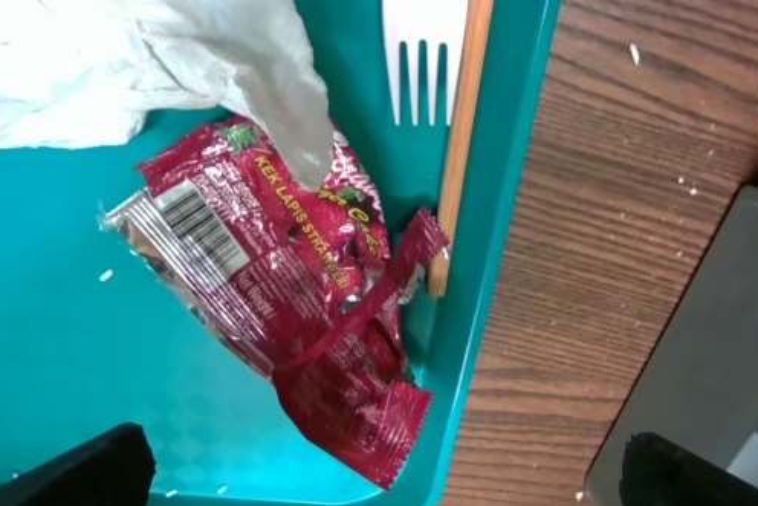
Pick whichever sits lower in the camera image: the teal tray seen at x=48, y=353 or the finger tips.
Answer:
the finger tips
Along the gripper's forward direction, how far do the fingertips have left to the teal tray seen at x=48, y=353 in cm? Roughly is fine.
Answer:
9 cm
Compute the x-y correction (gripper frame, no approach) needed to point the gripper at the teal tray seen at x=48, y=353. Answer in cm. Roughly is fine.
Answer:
14 cm to the left, then 4 cm down
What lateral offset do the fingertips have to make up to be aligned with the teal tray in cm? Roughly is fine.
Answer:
14 cm to the left
